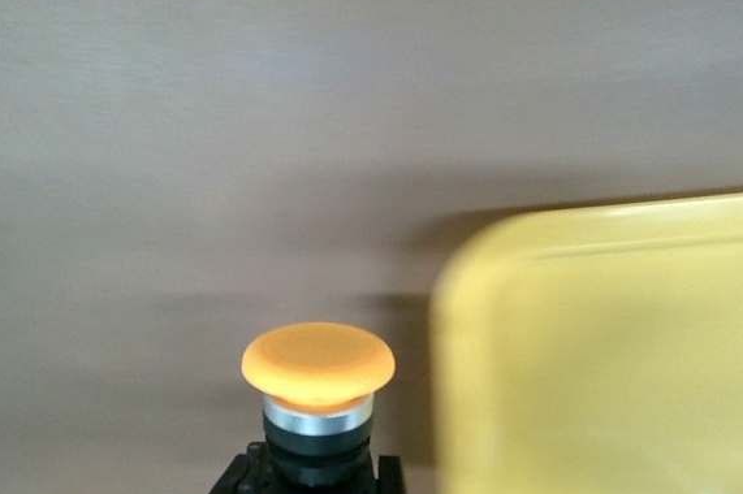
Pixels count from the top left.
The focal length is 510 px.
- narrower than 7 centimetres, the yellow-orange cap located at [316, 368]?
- Yes.
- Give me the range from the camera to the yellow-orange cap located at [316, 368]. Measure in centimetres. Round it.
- 13 centimetres or so.
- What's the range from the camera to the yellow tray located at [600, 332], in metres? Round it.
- 0.21 metres, roughly.
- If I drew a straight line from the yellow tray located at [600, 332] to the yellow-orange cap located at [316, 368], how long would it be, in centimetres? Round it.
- 14 centimetres or so.
